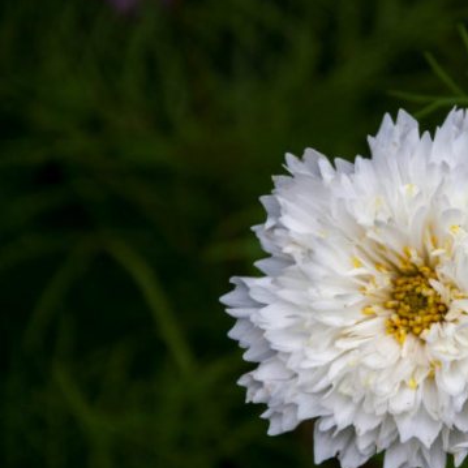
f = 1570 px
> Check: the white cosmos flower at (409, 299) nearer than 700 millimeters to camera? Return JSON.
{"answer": true}
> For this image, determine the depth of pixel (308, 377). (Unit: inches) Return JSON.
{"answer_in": 11.2}
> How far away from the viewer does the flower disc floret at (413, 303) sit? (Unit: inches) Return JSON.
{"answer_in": 11.7}
